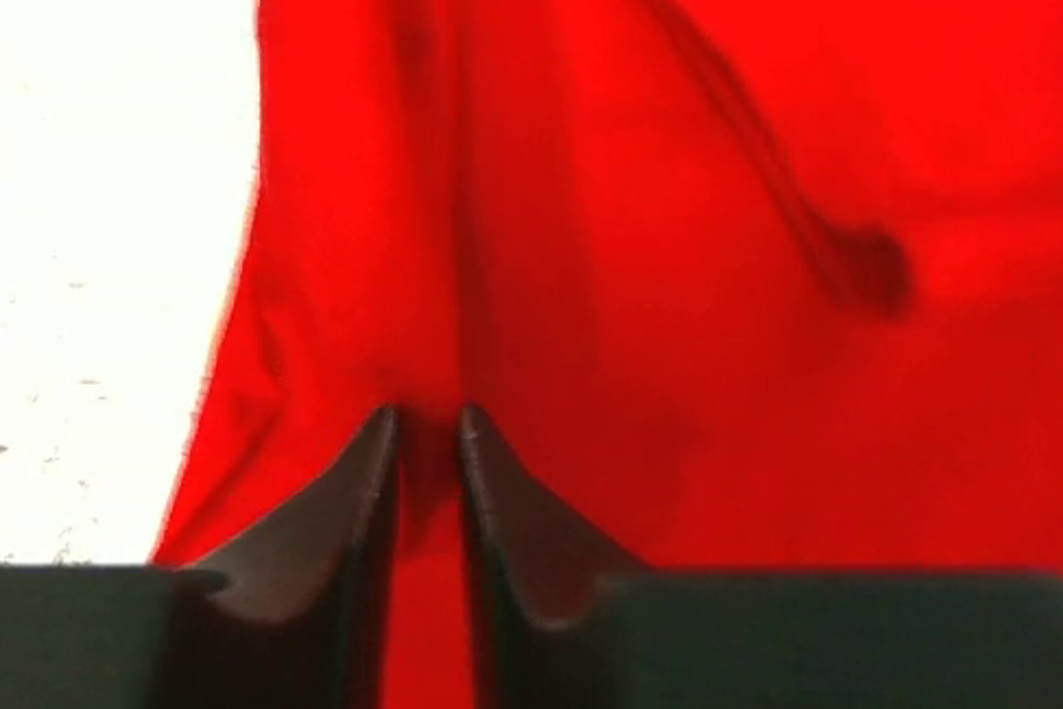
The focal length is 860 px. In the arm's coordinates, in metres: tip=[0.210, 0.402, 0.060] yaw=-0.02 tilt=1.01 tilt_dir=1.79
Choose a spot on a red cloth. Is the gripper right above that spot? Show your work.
Red cloth: at (699, 134)
Where the gripper would land: (492, 418)
Error right in the picture ~ 0.045 m
Error up in the picture ~ 0.056 m
Picture right, in the arm's axes = (cos(yaw), sin(yaw)) = (cos(-0.02), sin(-0.02)) = (1.000, -0.020)
Picture up, in the arm's axes = (-sin(yaw), cos(yaw)) = (0.020, 1.000)
Move = error right * picture right + error up * picture up = 0.045 * (1.000, -0.020) + 0.056 * (0.020, 1.000) = (0.046, 0.055) m
New position = tip + move = (0.210, 0.402) + (0.046, 0.055) = (0.256, 0.457) m
Length of the move = sqrt(0.046**2 + 0.055**2) = 0.072 m
Lined up (within 0.02 m)? 0.072 >= 0.02, so no
